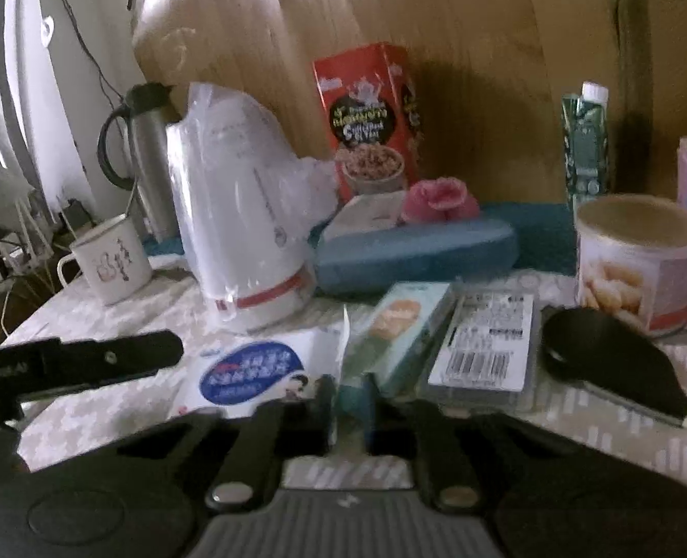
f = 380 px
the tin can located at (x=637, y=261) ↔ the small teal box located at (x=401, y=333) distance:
12.8 centimeters
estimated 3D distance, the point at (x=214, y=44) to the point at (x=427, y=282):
54.5 centimeters
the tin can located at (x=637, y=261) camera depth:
14.5 centimeters
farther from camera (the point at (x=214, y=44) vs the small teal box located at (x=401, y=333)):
The point at (x=214, y=44)
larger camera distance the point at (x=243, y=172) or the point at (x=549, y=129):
The point at (x=549, y=129)
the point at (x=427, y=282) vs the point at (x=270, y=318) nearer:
The point at (x=427, y=282)
